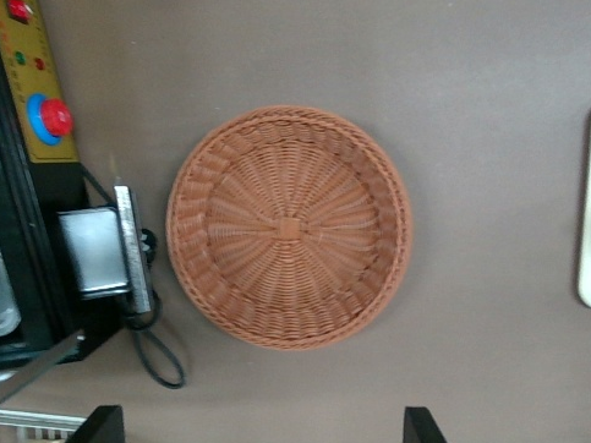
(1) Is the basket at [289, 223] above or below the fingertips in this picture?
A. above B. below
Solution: A
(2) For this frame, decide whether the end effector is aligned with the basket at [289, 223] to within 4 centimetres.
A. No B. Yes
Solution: B
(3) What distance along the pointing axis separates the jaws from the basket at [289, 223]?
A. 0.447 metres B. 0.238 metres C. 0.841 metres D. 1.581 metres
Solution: A
